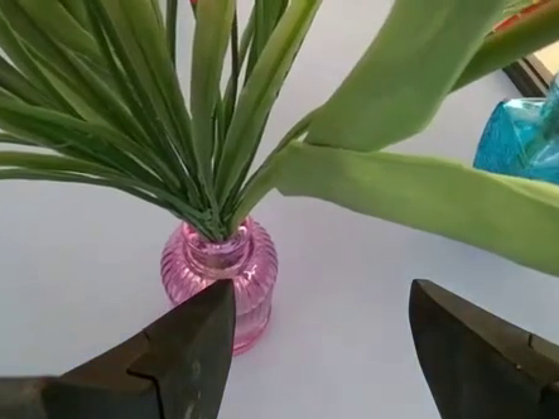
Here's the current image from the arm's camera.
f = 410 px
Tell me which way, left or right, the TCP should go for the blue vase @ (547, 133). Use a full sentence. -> Relative to my fingers, the blue vase @ (547, 133) is on my right.
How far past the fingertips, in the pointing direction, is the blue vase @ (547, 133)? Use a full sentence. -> The axial distance from the jaws to the blue vase @ (547, 133) is 185 millimetres.
